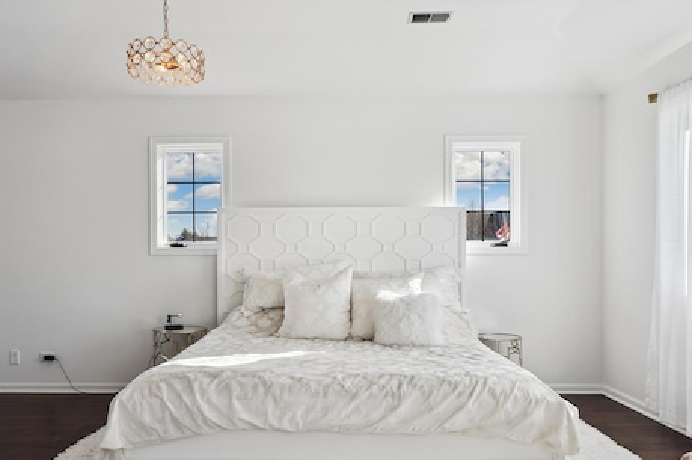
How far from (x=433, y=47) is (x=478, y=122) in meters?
0.85

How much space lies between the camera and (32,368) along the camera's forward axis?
189 inches

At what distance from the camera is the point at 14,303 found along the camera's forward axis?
4821mm

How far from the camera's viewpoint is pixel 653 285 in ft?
12.8

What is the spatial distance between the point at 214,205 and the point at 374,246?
148cm

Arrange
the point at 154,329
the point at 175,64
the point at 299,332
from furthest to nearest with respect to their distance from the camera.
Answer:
the point at 154,329
the point at 299,332
the point at 175,64

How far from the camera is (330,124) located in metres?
4.91

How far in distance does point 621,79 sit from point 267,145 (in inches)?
114

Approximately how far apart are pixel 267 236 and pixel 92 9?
2.07m

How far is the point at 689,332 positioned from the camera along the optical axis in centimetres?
342

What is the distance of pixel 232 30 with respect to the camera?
4152 mm

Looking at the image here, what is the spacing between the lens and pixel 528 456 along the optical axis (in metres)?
2.64

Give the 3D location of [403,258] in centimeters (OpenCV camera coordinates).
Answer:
(48, 25, 477)

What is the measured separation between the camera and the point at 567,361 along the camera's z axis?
15.7 feet

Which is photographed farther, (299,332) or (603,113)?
(603,113)

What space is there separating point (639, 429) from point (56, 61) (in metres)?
5.05

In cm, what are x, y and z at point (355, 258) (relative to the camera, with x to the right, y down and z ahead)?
(8, 25, 478)

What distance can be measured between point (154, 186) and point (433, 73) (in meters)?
2.53

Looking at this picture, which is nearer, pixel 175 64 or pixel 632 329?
pixel 175 64

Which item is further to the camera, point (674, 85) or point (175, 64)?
point (674, 85)

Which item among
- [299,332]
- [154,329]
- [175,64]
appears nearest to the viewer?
[175,64]

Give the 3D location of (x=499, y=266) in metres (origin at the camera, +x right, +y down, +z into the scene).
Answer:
(1.31, 0.31, 4.83)

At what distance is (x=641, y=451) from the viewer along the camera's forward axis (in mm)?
3256
